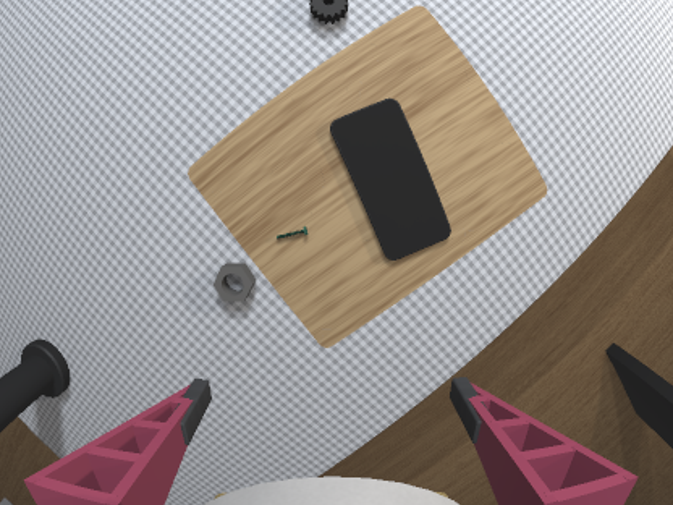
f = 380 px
Query: Please tell me whether the phone at pixel [392, 178] or the spot at [432, 403] is farther from the camera.
Result: The spot at [432, 403]
Query: Estimate how far the phone at pixel [392, 178] lies from the nut at pixel [225, 287] in the physical scene.
Result: 21.1 centimeters
Query: Has the spot at [628, 290] got more than 200 centimeters of space between it and the camera?
Result: No
Query: In three-dimensional space, how far apart are the spot at [125, 384] and the spot at [18, 337]?
Result: 20.7 centimeters
